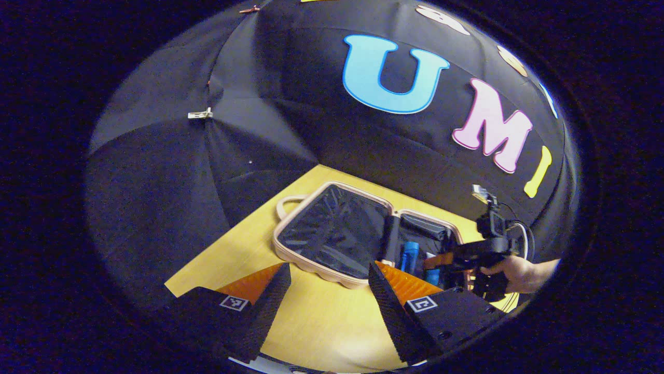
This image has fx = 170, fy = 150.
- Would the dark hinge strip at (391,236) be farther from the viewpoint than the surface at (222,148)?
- No
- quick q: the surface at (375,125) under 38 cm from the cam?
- No
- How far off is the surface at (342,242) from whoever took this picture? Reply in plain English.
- I'd estimate 37.2 cm.
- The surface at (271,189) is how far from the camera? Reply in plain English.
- Roughly 72.7 cm from the viewpoint.
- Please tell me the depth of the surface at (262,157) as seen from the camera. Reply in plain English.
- Approximately 63.6 cm.
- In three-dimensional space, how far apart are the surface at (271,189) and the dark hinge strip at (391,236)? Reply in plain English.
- Estimated: 56.7 cm.
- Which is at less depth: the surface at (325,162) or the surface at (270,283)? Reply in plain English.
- The surface at (270,283), it seems.
